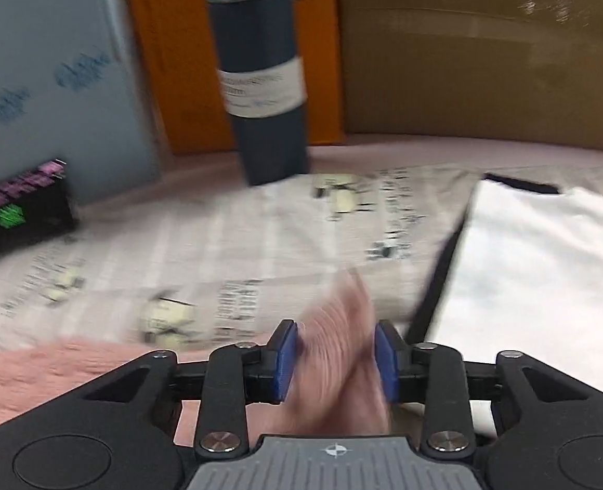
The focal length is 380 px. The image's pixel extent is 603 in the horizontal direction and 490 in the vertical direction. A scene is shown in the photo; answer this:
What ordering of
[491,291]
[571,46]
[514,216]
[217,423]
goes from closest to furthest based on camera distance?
[217,423] → [491,291] → [514,216] → [571,46]

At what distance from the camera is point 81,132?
31.9 cm

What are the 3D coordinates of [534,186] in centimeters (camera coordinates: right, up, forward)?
(18.9, 4.7, 27.5)

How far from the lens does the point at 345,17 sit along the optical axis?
31.0cm

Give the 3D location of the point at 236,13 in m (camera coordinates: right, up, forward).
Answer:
(-0.048, 0.160, 0.234)

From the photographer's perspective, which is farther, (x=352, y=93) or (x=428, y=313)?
(x=352, y=93)

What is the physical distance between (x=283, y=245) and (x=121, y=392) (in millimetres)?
215

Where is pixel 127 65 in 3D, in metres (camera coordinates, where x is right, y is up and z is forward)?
(-0.163, 0.163, 0.305)

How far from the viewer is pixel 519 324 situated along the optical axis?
0.619ft

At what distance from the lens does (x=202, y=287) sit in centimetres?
24.5

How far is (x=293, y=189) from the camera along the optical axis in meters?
0.32

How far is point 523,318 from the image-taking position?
191 mm

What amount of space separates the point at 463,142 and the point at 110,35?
360 millimetres

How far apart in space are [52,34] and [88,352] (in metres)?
0.26

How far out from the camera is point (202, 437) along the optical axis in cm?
6.0

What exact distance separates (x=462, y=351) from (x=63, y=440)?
179 mm

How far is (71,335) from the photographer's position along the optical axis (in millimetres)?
233

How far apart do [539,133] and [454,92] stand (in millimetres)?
113

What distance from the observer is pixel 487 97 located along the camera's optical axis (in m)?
0.34

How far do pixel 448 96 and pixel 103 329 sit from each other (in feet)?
1.20

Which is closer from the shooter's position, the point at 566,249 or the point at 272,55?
the point at 566,249

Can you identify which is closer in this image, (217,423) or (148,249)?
(217,423)

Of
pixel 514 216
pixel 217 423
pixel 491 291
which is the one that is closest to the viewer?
pixel 217 423
